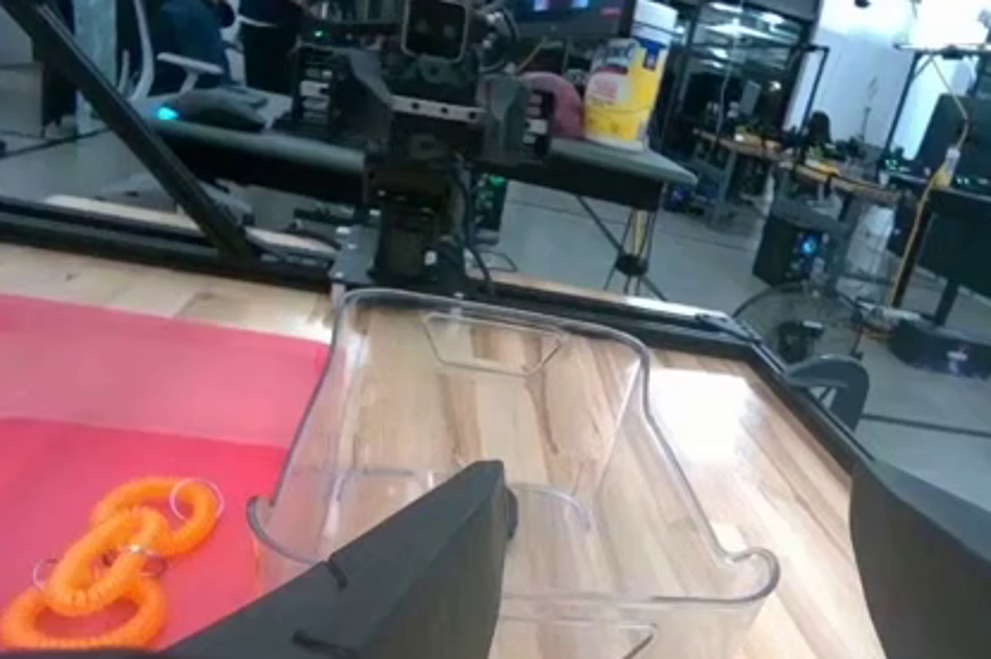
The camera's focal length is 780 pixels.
How far forward must the end effector still travel before its fingertips draw level with the orange spring keychain located at (79, 588)? (Unit: cm)
Answer: About 15.2 centimeters.
Would the gripper have to move left or right to meet the red tray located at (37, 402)?
Answer: Left.
I'd like to know the vertical offset, gripper frame, from my fingers' line to the orange spring keychain located at (79, 588). (Unit: cm)
Answer: Down 13.1 centimeters.
In the left-right direction, how far is the orange spring keychain located at (79, 588) from the fingers? (Unit: cm)
Answer: Left 21.7 centimeters.
